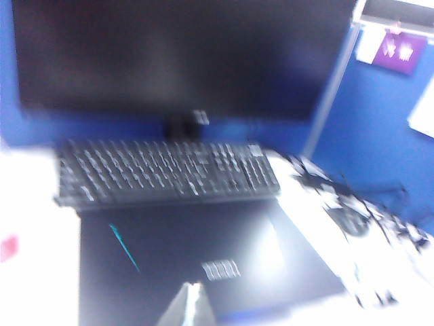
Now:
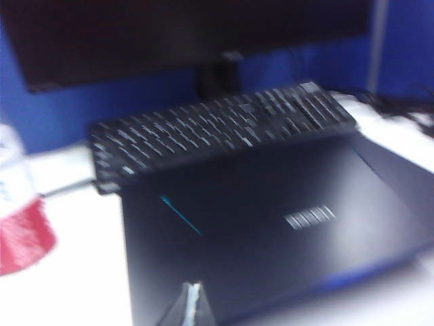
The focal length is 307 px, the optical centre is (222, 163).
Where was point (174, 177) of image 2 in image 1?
[128, 212]
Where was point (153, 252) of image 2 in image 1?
[101, 277]
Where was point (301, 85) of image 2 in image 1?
[249, 146]
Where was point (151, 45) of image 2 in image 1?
[133, 96]
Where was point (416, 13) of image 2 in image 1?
[351, 106]
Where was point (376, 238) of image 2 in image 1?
[260, 294]
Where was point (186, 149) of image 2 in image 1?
[143, 186]
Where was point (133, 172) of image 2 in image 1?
[93, 197]
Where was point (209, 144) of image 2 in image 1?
[163, 185]
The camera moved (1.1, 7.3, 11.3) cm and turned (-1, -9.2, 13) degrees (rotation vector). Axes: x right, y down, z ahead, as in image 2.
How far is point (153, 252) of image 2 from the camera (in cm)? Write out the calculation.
Match in image 1: (101, 277)
Lens distortion: small
Without the rotation = (101, 277) rotated by (1, 9.2, -13) degrees = (181, 284)
Disparity in y = 284 - 252 = 32 px
Pixels from centre = 284 - 163 = 121 px
Depth = (focal length * move down - pixels from centre * move ahead) / disparity = (307 * 7.3 - 121 * 11.3) / 32 = (2241.1 - 1367.3) / 32 = 873.8 / 32 = 27.3 cm
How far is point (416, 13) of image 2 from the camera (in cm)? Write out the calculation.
Match in image 1: (351, 106)
Lens distortion: small
Without the rotation = (351, 106) rotated by (1, 9.2, -13) degrees = (395, 60)
Disparity in y = 60 - 13 = 47 px
Pixels from centre = 60 - 163 = -103 px
Depth = (focal length * move down - pixels from centre * move ahead) / disparity = (307 * 7.3 - (-103) * 11.3) / 47 = (2241.1 - (-1163.9)) / 47 = 3405 / 47 = 72.4 cm
